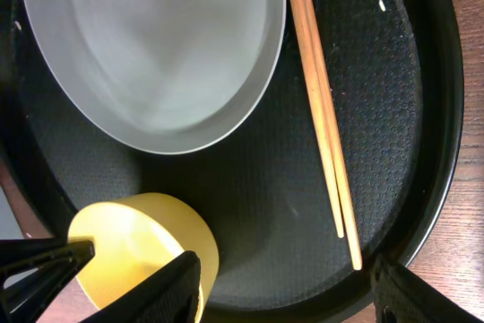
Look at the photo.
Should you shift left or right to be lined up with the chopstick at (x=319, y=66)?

right

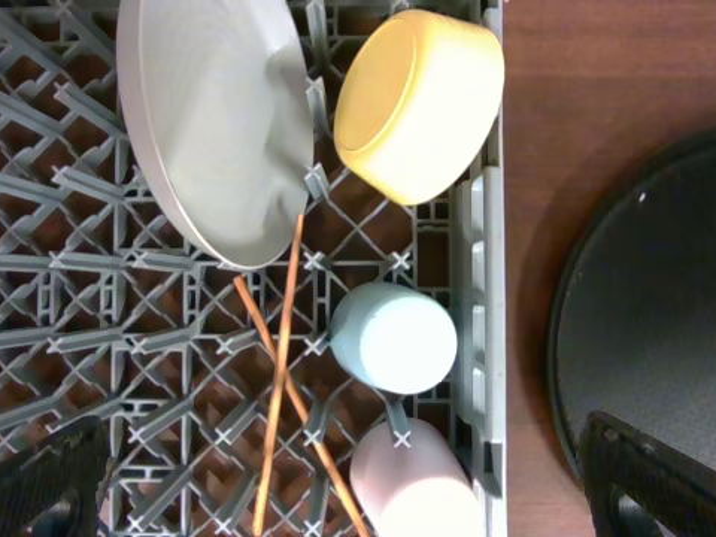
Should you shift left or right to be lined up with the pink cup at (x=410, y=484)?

right

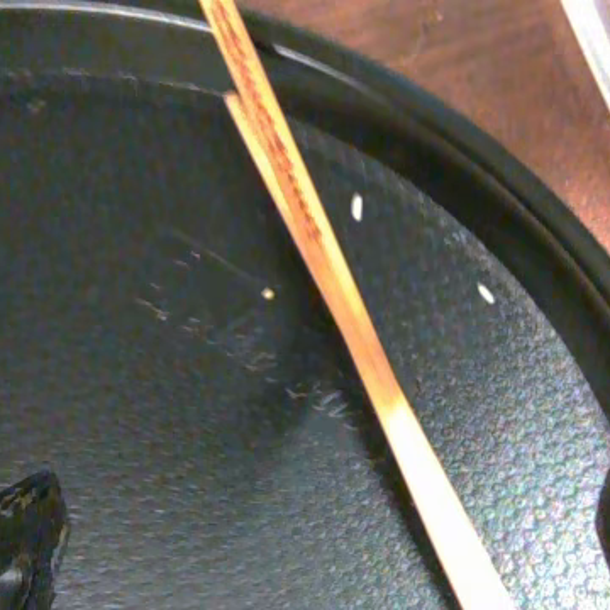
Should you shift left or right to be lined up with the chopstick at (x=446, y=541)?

right

